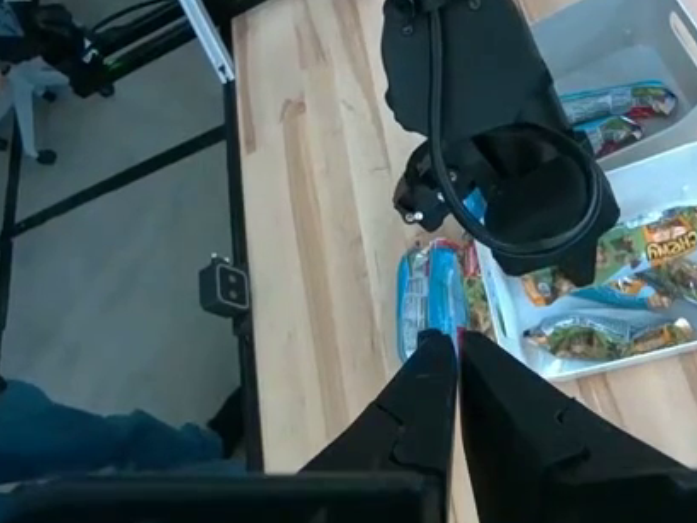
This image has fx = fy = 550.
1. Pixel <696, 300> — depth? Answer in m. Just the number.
0.386
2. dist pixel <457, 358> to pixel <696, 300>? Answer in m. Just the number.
0.381
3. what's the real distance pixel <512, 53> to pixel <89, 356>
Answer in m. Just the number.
1.989
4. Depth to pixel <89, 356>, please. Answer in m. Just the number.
1.939
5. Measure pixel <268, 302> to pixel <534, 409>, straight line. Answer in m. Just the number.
0.550
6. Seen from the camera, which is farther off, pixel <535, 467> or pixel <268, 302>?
pixel <268, 302>
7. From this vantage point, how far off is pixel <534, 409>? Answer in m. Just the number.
0.070
